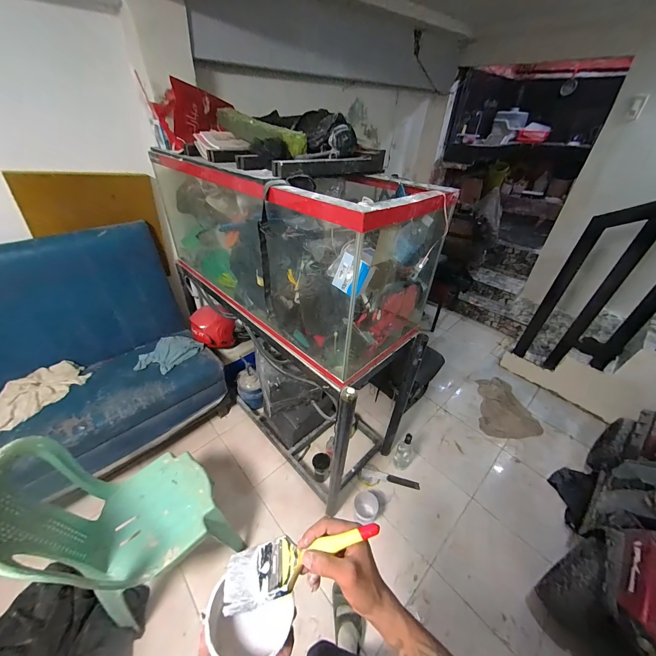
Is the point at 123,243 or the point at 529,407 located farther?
the point at 529,407

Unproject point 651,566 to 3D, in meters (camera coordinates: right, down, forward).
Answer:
(1.009, 0.744, 0.866)

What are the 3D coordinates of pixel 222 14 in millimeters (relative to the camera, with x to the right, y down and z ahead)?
(-461, -1374, 1218)

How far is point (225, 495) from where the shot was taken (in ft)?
4.887

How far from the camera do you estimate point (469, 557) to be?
4.043 ft

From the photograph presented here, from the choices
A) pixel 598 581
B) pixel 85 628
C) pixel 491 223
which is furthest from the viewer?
pixel 491 223

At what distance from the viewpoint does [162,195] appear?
1305 millimetres

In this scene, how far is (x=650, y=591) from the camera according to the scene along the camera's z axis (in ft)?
2.724

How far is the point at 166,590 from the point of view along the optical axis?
113.0 centimetres

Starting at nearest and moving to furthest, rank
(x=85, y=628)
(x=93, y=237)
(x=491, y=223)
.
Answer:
(x=85, y=628), (x=93, y=237), (x=491, y=223)

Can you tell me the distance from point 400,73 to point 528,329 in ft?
6.957

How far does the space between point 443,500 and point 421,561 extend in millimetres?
300

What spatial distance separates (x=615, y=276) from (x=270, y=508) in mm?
2300

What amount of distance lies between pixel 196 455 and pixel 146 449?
0.823 feet

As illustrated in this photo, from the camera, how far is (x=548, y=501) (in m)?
1.398

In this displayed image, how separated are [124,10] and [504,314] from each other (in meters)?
2.953

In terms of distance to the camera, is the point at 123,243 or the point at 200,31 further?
the point at 123,243

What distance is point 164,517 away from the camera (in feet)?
3.270

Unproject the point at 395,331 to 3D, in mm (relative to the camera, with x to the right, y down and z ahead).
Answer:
(234, 12, 963)

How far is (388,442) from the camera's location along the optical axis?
1.494 metres

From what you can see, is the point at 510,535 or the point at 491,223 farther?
the point at 491,223

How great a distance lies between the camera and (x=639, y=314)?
1.570m

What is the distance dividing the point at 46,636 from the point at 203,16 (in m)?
2.523
